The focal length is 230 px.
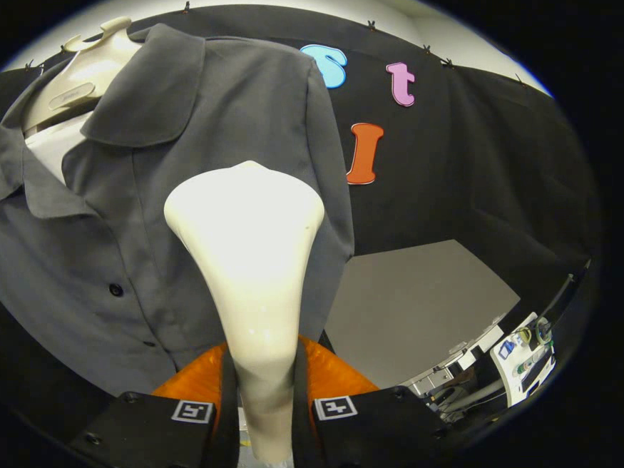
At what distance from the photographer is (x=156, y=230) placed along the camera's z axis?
13.9 cm

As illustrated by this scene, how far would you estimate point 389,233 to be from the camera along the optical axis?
3.914 ft

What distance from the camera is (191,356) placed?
0.618 feet

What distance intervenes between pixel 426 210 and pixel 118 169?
1.35 metres

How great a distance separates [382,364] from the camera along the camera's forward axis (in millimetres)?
276

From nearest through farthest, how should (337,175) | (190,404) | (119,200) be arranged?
(190,404), (119,200), (337,175)

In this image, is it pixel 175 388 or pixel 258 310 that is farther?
pixel 258 310

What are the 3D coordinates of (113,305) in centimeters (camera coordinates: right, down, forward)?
(-17.0, 7.3, 13.4)

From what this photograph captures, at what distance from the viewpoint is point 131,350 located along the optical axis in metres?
0.16

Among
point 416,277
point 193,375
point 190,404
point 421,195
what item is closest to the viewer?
point 190,404

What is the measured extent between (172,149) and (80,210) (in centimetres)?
8.8

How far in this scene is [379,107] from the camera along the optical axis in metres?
0.79

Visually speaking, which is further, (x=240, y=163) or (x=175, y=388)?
(x=240, y=163)

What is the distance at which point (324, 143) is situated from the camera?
0.589ft

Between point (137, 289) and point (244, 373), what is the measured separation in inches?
4.87

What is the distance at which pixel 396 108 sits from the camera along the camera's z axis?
813 millimetres

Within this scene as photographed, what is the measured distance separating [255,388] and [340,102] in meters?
0.94

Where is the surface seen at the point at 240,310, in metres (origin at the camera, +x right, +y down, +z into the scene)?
(-0.034, 0.043, 0.103)

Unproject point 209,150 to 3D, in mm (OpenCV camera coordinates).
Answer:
(-69, -69, 141)

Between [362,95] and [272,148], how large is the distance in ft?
2.77

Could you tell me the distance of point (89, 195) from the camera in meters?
0.10

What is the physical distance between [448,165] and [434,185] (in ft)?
0.55

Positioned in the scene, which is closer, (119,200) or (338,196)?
(119,200)
